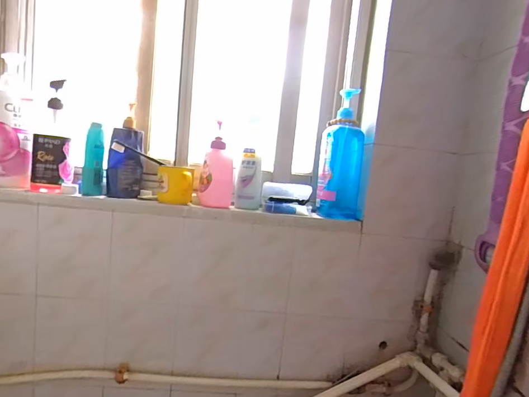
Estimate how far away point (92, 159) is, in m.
0.718
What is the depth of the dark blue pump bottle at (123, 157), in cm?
76.9
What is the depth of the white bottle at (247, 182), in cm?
77.5
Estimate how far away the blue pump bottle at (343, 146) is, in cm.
76.0
